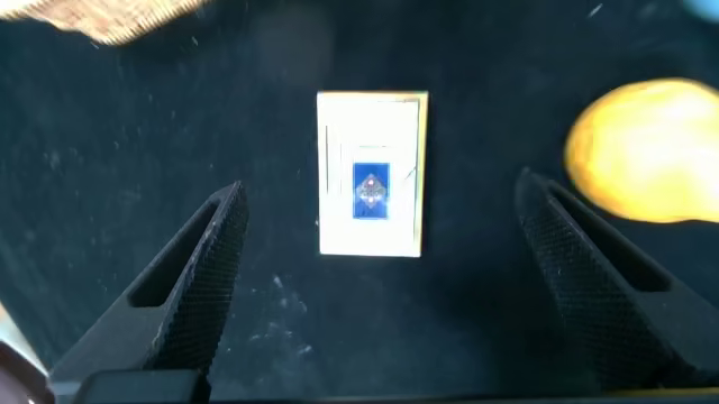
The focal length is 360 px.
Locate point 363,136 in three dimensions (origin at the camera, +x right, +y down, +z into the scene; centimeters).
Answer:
(0.6, -3.6, 20.5)

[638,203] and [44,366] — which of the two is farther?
[44,366]

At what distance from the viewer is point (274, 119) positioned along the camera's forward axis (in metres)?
0.23

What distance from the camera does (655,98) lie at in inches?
6.51

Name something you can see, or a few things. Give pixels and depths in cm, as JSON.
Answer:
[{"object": "fruit", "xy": [645, 152], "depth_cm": 16.2}, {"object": "card box", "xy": [371, 174], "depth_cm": 21.0}]

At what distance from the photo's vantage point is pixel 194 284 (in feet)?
0.27

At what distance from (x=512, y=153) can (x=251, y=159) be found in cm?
16.2

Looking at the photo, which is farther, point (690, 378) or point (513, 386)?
point (513, 386)

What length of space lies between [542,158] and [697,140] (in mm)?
73

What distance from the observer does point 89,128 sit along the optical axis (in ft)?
0.78

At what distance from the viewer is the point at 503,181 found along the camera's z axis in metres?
0.22

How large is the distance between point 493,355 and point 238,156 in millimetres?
218

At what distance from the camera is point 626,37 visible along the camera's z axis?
0.20 m

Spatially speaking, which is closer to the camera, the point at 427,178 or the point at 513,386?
the point at 427,178

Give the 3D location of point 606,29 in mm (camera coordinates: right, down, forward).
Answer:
(140, -94, 198)

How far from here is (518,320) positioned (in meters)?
0.24

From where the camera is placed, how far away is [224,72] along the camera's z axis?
221 mm

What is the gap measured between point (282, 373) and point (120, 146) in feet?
0.64
